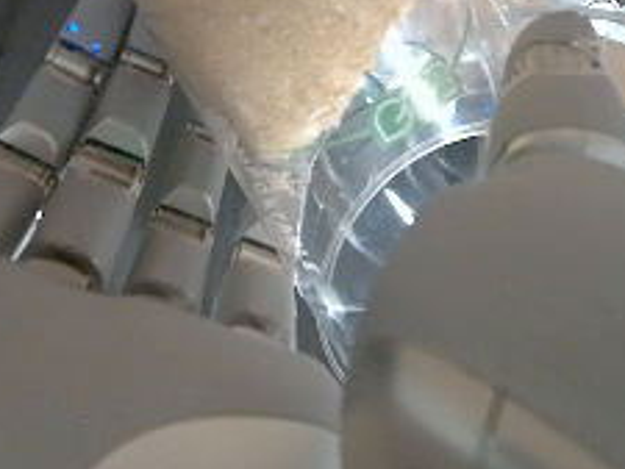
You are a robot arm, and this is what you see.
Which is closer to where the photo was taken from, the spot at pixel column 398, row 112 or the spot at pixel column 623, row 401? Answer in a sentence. Of the two, the spot at pixel column 398, row 112 and the spot at pixel column 623, row 401, the one nearest the camera is the spot at pixel column 623, row 401.
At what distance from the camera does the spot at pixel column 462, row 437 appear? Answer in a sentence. Looking through the camera, the spot at pixel column 462, row 437 is about 5.2 centimetres away.
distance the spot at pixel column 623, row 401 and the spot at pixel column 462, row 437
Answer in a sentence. The actual distance between the spot at pixel column 623, row 401 and the spot at pixel column 462, row 437 is close to 1.3 centimetres.
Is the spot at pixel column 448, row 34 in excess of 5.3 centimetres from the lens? yes
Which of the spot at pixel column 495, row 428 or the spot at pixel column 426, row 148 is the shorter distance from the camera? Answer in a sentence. Of the spot at pixel column 426, row 148 and the spot at pixel column 495, row 428, the one nearer the lens is the spot at pixel column 495, row 428.
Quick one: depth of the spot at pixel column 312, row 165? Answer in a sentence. The distance between the camera and the spot at pixel column 312, row 165 comes out to 12.1 centimetres.
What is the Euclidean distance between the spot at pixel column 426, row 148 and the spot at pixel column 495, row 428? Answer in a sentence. The vector from the spot at pixel column 426, row 148 to the spot at pixel column 495, row 428 has a length of 7.2 centimetres.
